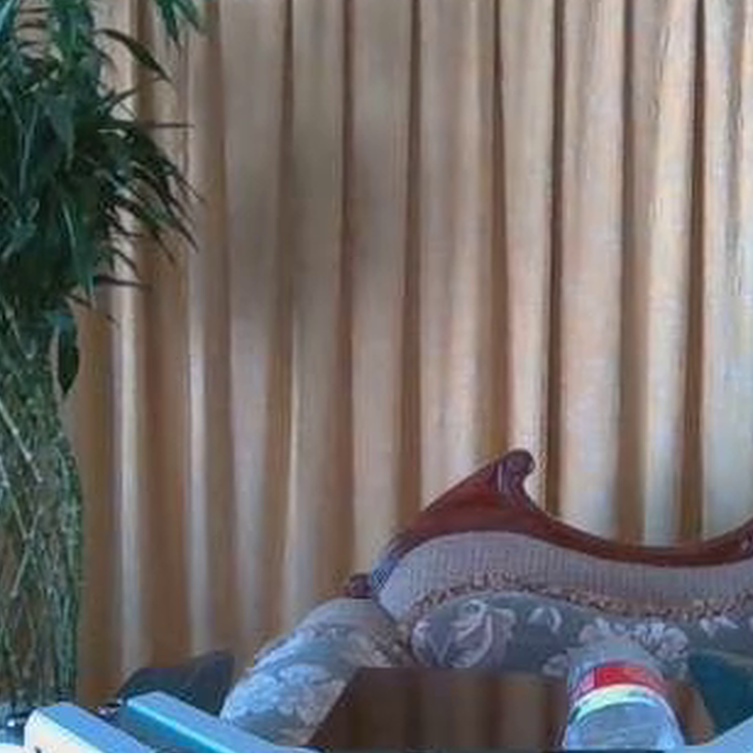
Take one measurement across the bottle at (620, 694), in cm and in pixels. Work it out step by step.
True size ≈ 5.5 cm
Edges: (570, 694), (666, 694)
Apparent size = 666 - 570 = 96 px
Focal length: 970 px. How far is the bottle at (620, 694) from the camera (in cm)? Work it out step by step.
Distance from the camera = focal length * true size / apparent size = 970 * 5.5 / 96 = 55.6 cm
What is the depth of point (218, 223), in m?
2.517
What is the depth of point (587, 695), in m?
0.557
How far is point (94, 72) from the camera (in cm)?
196.0
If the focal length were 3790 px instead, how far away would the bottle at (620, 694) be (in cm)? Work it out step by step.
Distance from the camera = focal length * true size / apparent size = 3790 * 5.5 / 96 = 217.1 cm
